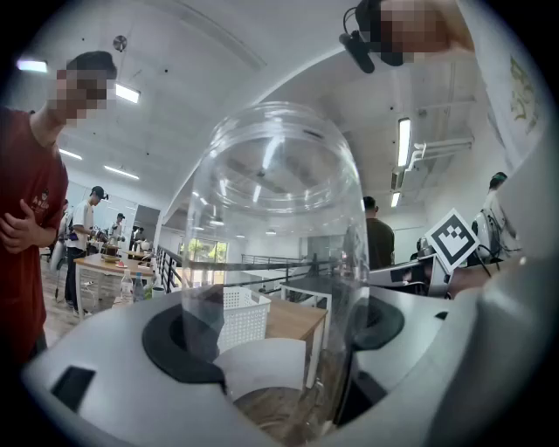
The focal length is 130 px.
### For this image, determine the depth of the point at (171, 126). I need it in feet.
6.9

### What's the distance from my viewpoint to the point at (362, 140)? I need it in feet.
7.1

### depth check: the point at (354, 138) beyond the point at (369, 120)?
yes

### camera to the point at (222, 109) longer than camera to the point at (327, 105)?
yes

### Estimate depth: the point at (174, 134). I need it in feet.
7.6

### Quick check: how far is the point at (222, 109) from the point at (171, 126)? I need it in feet.
4.5

